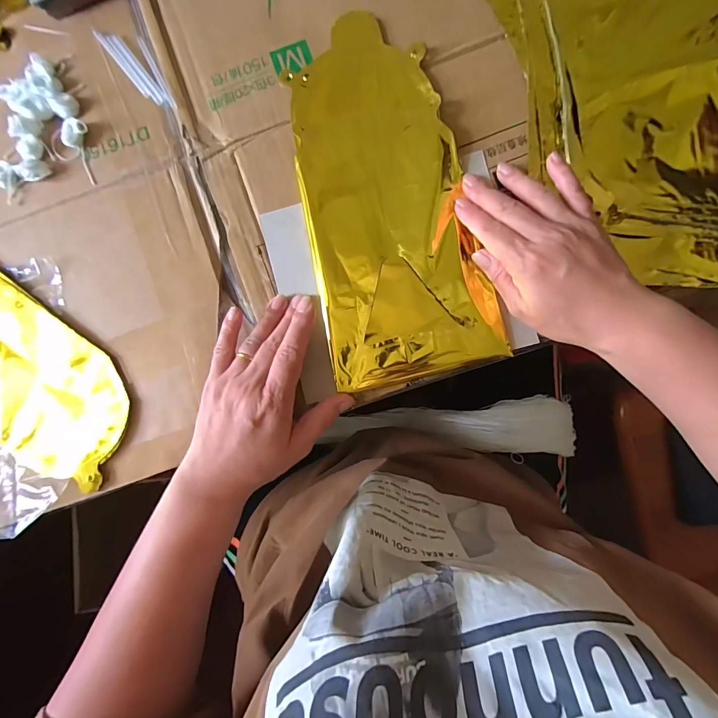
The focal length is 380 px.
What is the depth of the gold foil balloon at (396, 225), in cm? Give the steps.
Opposite edges: (339, 19), (427, 376)
True size: about 30.2 cm
Size in the image = sqrt((427 - 339)^2 + (376 - 19)^2) = 368 px
Depth = focal length * true size / size in the image = 380 * 30.2 / 368 = 31.2 cm
